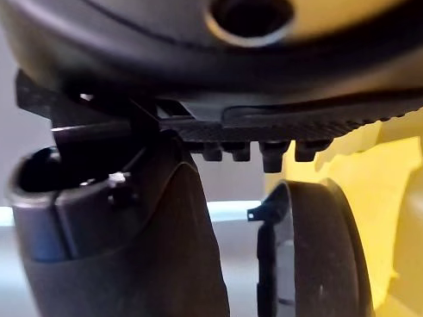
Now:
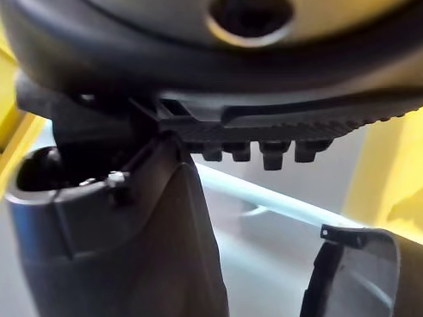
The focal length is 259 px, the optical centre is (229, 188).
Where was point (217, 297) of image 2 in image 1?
on the gripper
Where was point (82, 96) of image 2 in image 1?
on the gripper
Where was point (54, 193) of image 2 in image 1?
on the gripper
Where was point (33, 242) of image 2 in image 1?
on the gripper
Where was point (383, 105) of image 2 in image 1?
on the gripper
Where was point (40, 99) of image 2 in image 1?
on the gripper
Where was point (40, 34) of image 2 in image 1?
on the gripper
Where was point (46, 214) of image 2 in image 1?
on the gripper
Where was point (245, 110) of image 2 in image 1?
on the gripper
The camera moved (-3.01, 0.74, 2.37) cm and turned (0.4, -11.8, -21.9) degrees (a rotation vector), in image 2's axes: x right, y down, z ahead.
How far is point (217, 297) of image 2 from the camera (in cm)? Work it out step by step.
In image 1: it moves with the camera, so can't triangulate
Depth: about 8.3 cm
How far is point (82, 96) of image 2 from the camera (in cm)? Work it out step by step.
In image 1: it moves with the camera, so can't triangulate
Depth: about 6.0 cm
